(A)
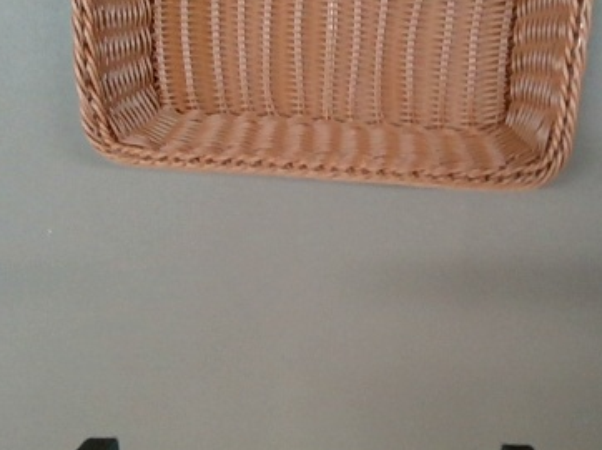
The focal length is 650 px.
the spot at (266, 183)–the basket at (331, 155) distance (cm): 8.0
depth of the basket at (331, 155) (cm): 46.2
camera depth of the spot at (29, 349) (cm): 58.1
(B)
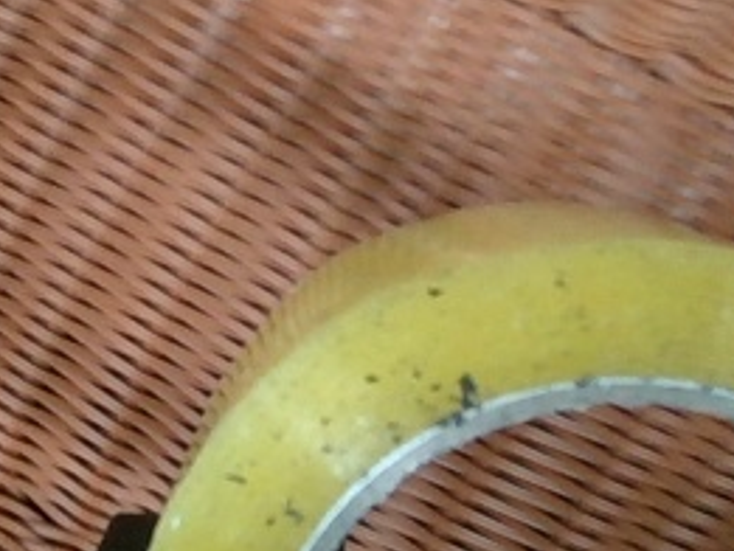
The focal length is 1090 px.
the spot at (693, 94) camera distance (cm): 24.4
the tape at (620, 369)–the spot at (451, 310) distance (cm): 1.8
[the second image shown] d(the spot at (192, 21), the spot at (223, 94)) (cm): 1.8
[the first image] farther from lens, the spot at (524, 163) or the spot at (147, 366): spot at (147, 366)
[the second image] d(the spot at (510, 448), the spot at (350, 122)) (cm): 8.8
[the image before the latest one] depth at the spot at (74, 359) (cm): 57.9
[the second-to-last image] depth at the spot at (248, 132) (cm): 49.0
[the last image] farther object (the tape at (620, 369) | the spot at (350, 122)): spot at (350, 122)
